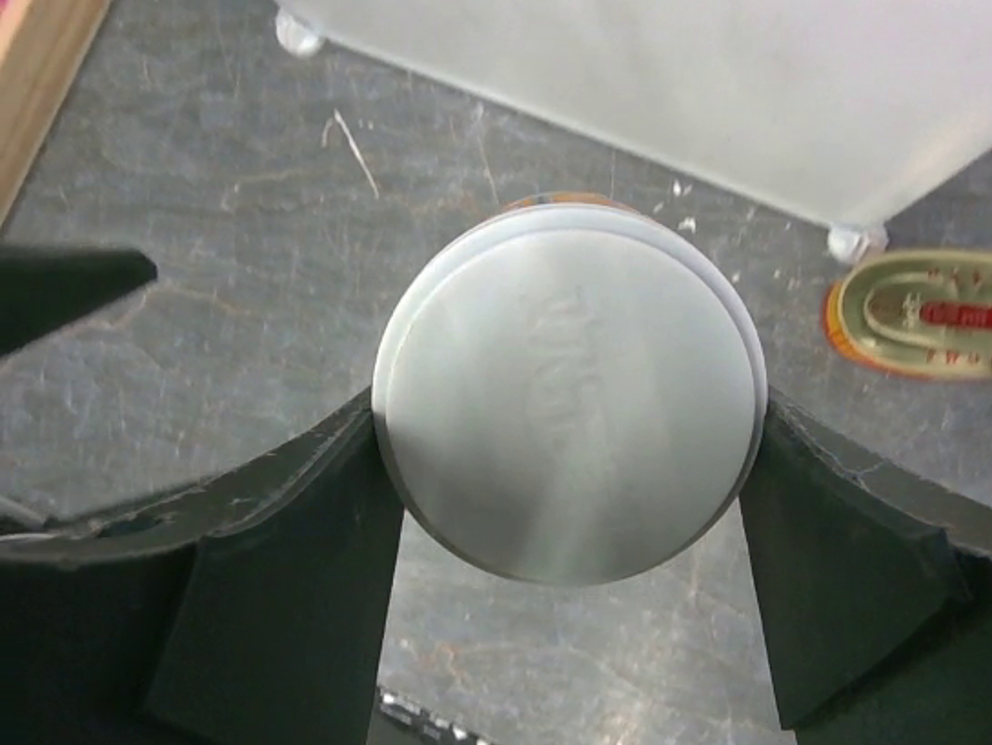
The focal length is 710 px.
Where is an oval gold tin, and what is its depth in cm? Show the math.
Pixel: (949, 316)
Edge pixels: (965, 252), (965, 377)
Apparent size = 377 - 252 = 125 px
Actual size ≈ 7.3 cm
Depth = focal length * actual size / apparent size = 710 * 7.3 / 125 = 41.5 cm
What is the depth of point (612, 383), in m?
0.11
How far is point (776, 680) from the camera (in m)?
0.12
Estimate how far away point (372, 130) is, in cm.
48.8
